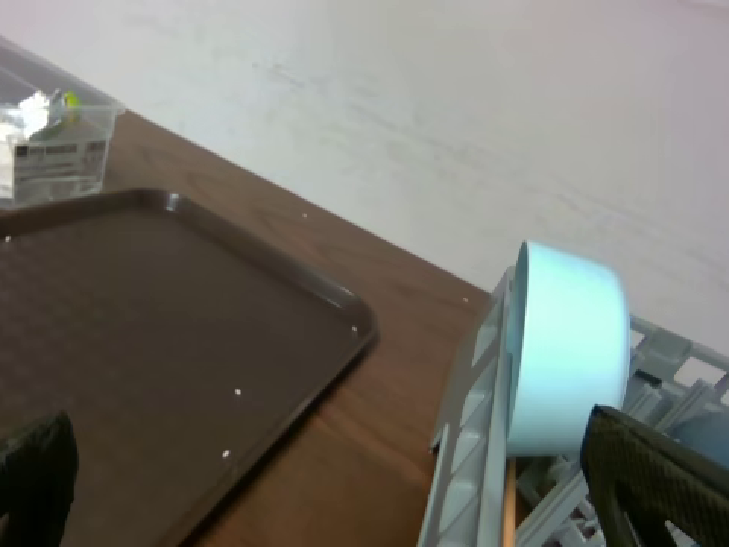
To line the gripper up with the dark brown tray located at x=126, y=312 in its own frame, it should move 6.2 in to the left and 4.4 in down.
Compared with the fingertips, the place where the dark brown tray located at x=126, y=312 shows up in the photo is higher.
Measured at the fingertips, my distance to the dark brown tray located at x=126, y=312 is 12.6 in.
